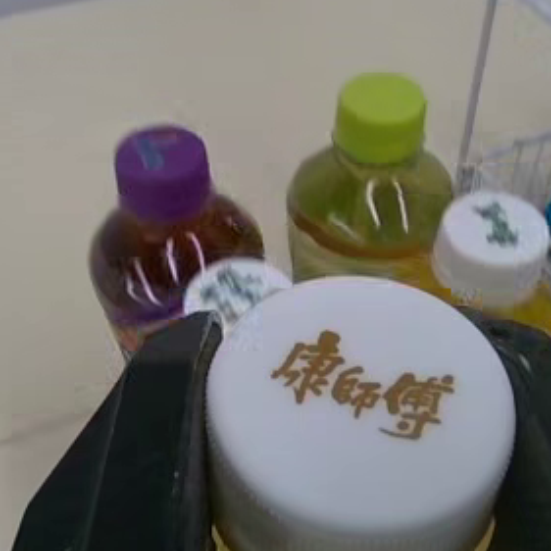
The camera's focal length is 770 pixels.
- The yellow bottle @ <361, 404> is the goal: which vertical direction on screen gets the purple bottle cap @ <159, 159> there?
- down
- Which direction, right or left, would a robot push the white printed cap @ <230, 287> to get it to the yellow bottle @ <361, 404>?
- right
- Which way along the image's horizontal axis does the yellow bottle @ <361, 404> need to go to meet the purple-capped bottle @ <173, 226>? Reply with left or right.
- left
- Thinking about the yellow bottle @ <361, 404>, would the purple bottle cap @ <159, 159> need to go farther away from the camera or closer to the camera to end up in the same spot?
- closer
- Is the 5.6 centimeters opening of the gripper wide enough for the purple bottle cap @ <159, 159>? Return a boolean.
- true
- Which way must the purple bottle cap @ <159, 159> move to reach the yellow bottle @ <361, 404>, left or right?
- right
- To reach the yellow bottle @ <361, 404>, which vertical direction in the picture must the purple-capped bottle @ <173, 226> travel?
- down
